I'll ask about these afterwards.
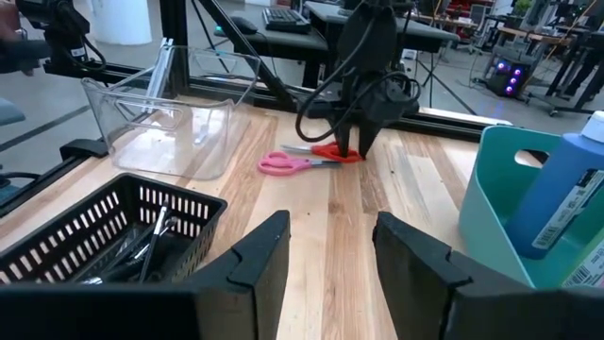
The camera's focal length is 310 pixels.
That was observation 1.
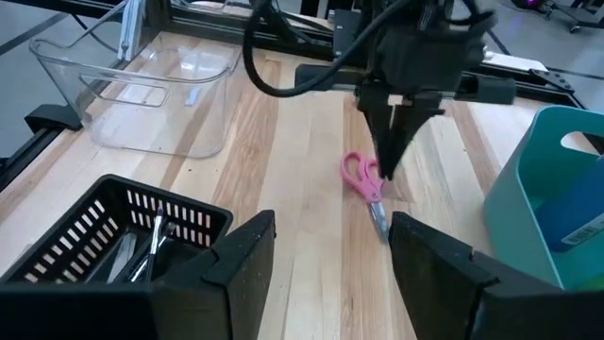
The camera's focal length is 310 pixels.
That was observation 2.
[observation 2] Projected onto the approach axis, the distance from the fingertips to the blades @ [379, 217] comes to 19.0 centimeters.
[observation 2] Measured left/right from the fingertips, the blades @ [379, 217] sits 7.1 centimeters to the right.
